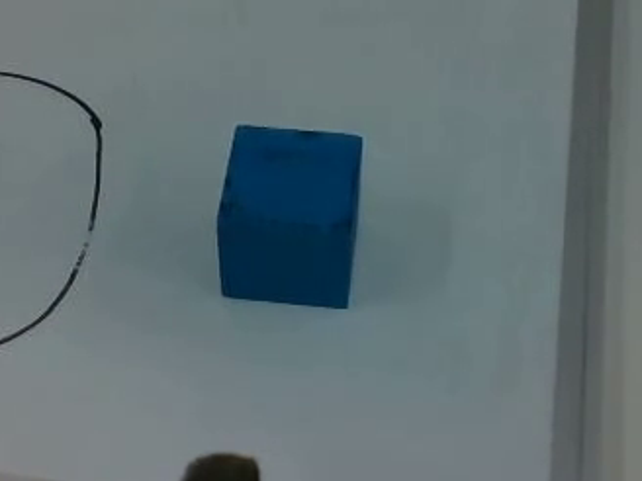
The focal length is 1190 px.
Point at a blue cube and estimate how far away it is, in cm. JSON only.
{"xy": [294, 182], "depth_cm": 44.3}
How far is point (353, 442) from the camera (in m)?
0.432
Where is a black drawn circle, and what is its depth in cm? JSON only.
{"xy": [2, 75], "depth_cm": 56.1}
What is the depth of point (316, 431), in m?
0.435
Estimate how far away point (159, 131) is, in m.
0.535
